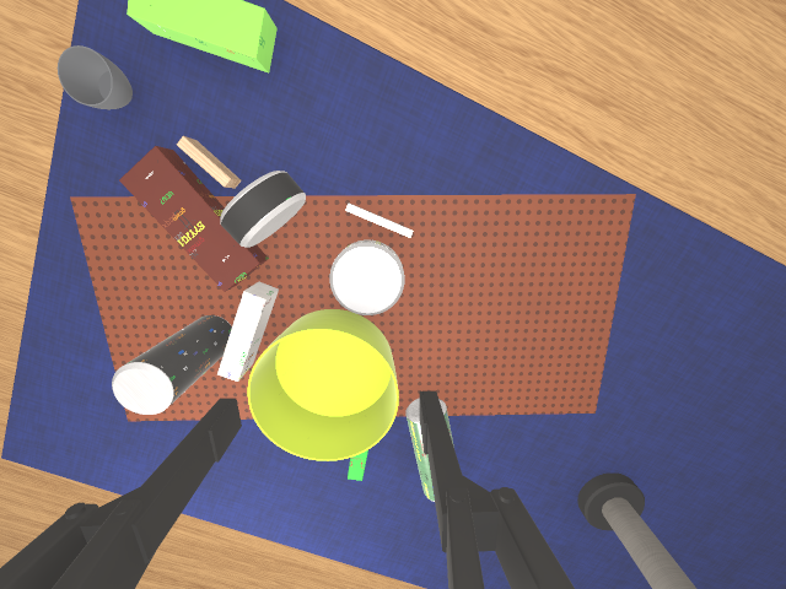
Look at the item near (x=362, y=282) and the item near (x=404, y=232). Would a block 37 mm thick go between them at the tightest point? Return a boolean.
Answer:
false
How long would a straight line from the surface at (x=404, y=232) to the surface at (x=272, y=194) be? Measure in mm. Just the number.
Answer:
145
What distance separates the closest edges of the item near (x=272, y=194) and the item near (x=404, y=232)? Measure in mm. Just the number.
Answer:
44
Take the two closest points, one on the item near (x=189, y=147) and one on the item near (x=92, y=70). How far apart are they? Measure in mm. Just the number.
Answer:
64
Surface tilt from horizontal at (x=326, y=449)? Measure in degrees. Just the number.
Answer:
88
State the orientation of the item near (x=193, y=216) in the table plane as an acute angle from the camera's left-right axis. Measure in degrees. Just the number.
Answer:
53
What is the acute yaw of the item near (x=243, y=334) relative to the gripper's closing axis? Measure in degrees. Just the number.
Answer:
65
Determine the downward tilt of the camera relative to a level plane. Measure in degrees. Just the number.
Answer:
74
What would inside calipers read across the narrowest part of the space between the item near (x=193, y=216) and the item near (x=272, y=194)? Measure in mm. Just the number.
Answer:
6
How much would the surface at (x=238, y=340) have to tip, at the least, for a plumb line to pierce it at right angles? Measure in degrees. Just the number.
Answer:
0
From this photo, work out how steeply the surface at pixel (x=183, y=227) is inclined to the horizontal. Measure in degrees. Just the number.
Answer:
0
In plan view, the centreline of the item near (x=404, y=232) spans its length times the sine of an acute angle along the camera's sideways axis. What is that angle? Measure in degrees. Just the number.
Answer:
63
